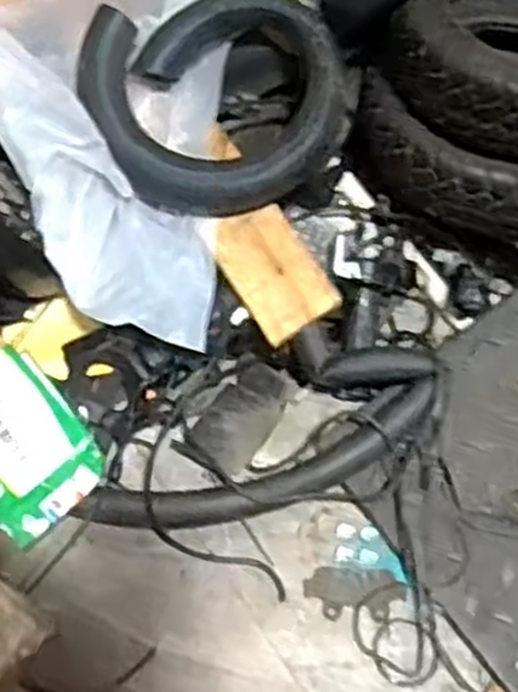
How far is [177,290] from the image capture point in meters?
0.77

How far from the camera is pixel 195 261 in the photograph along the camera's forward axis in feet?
2.59

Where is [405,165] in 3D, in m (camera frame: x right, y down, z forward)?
(0.132, -0.163, 0.823)

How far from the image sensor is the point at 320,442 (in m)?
0.81

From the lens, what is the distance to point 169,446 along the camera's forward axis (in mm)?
807

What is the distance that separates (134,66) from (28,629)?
543 millimetres

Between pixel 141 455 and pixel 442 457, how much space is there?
26.0cm

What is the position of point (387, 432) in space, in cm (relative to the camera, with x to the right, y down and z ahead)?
(10.9, 7.3, 79.1)

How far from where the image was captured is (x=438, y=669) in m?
0.75

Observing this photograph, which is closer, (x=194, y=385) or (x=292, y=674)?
(x=292, y=674)

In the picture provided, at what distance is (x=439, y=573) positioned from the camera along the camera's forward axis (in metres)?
0.77

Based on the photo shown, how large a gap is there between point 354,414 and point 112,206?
282mm

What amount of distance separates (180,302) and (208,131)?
15.2 cm

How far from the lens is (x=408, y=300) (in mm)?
914

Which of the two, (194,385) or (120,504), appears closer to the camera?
(120,504)

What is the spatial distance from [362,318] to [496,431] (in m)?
0.15

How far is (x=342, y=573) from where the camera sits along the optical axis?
0.78 metres

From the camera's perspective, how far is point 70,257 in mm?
755

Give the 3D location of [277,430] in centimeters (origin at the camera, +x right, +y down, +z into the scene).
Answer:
(1.6, 7.5, 82.5)

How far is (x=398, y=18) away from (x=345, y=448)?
36.4 cm
